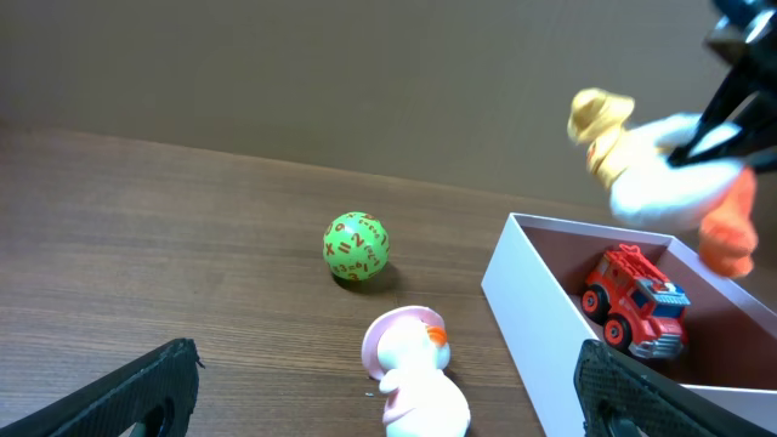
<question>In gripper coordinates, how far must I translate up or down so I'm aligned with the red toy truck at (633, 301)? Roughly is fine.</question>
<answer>down: 16 cm</answer>
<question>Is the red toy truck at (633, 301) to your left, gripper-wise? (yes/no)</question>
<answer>no</answer>
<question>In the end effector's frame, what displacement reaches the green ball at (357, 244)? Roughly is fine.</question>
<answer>left: 3 cm, down: 10 cm, forward: 24 cm</answer>
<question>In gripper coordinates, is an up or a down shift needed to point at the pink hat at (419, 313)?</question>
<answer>down</answer>
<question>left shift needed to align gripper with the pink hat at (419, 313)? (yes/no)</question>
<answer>no</answer>
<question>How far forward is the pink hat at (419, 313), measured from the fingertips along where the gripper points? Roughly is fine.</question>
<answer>approximately 16 cm</answer>
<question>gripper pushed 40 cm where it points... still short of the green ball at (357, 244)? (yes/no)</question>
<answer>no</answer>
